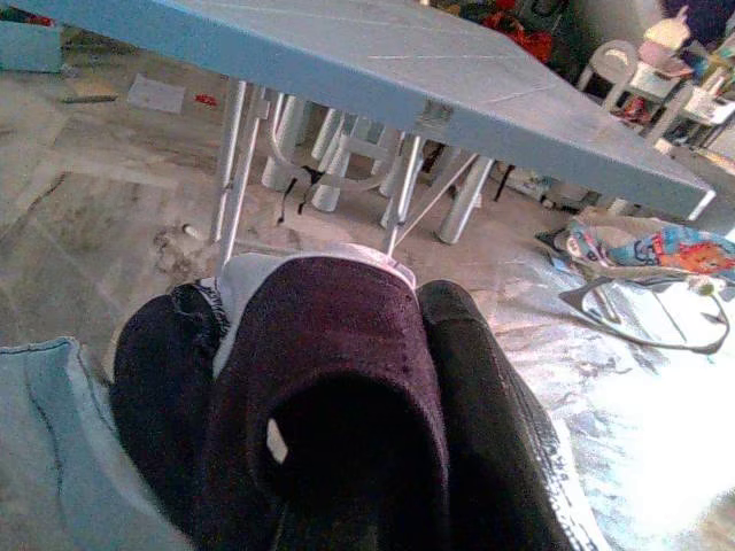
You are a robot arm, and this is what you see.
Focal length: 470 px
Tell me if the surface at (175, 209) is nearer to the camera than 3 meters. yes
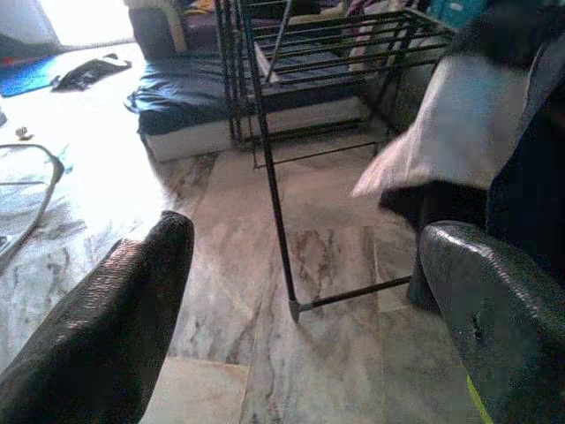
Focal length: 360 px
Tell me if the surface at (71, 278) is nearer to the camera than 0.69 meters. no
